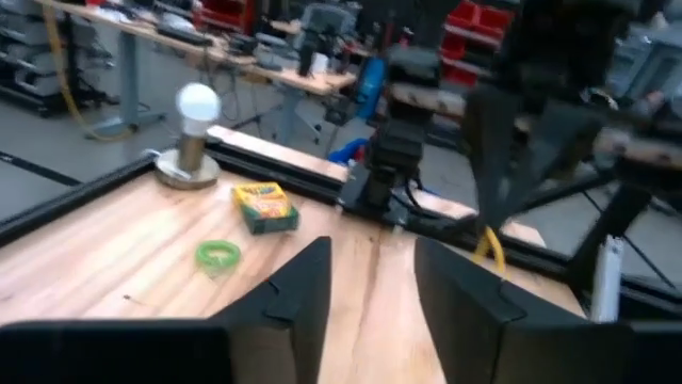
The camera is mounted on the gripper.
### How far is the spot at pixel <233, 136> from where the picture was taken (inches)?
about 30.2 inches

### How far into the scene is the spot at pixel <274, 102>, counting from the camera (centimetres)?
about 369.2 centimetres

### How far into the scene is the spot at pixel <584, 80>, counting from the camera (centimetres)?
about 18.9 centimetres

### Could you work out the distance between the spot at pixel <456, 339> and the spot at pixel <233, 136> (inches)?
about 29.9 inches

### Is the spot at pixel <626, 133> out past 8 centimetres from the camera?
yes

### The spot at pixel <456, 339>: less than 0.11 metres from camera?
yes

